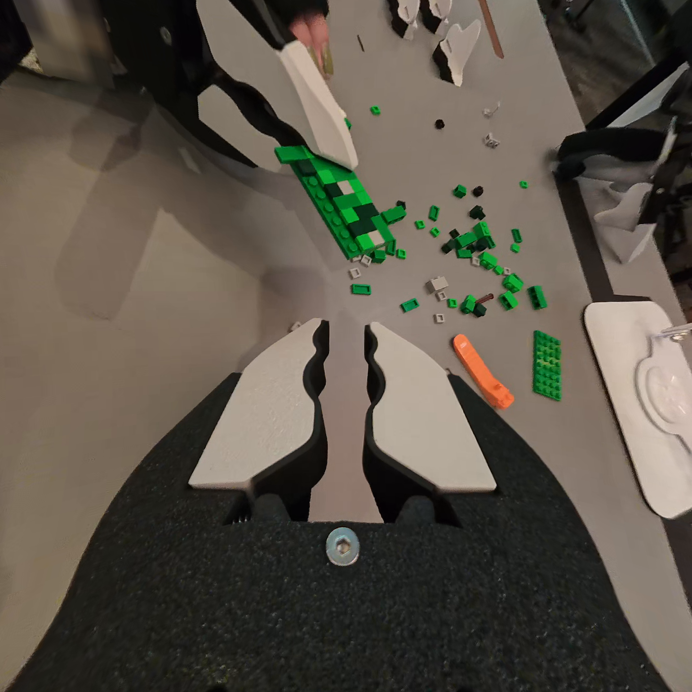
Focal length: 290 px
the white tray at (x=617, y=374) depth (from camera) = 31.5 centimeters.
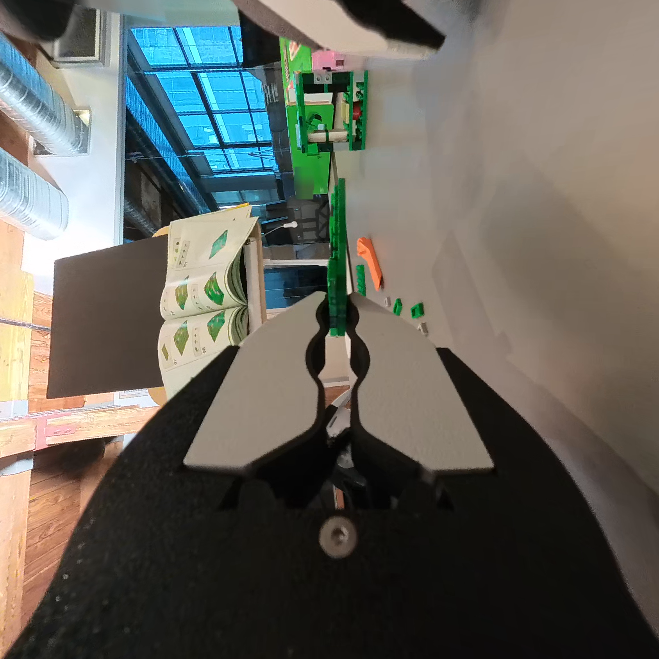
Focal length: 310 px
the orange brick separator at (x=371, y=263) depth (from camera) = 31.0 centimeters.
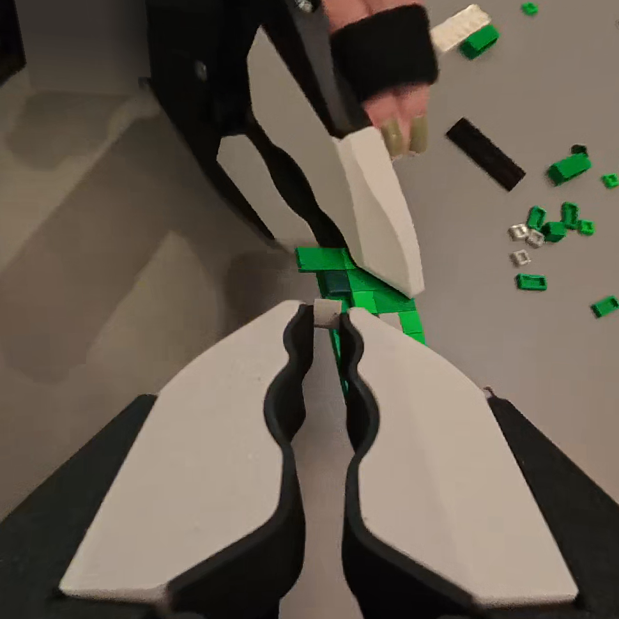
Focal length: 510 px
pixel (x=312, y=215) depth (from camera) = 18.6 centimeters.
